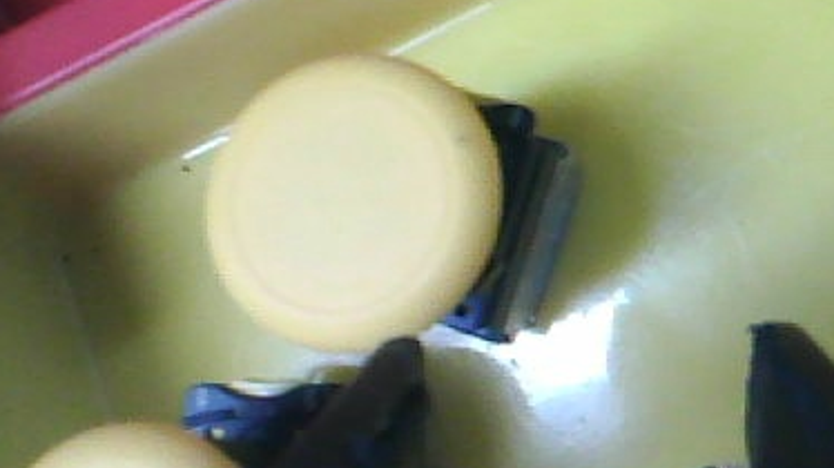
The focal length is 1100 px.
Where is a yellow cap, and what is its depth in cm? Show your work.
Location: (353, 201)
Edges: (354, 56), (354, 351)
Apparent size = 351 − 56 = 295 px
Real size ≈ 3.8 cm
Distance from the camera = focal length × real size / apparent size = 1100 × 3.8 / 295 = 14.2 cm
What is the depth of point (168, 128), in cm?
22.3
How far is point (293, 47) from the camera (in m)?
0.22
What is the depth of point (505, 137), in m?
0.18
